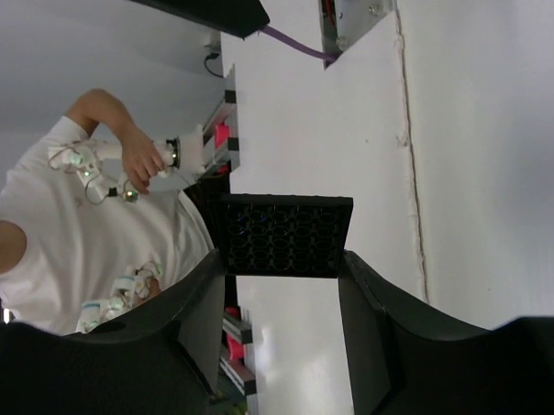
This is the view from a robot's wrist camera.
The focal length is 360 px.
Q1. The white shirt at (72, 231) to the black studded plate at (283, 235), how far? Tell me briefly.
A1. Somewhere around 0.931 metres.

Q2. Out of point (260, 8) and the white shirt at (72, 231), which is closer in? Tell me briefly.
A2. Closer: point (260, 8)

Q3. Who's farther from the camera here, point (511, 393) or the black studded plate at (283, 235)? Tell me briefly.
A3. The black studded plate at (283, 235).

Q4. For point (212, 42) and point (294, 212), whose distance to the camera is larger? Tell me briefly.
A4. Probably point (212, 42).

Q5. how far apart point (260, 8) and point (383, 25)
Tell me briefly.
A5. Roughly 0.249 metres in a straight line.

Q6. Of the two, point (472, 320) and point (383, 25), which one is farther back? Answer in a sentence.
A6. That's point (383, 25).

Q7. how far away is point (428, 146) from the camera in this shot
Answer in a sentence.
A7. The depth is 0.300 metres.

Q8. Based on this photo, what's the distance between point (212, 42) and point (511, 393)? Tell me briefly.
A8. Approximately 1.343 metres.

